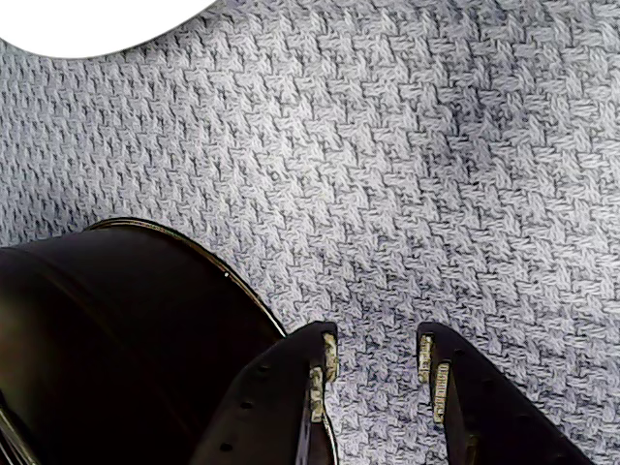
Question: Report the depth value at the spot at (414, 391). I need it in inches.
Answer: From the viewpoint of this photo, the spot at (414, 391) is 7.0 inches away.

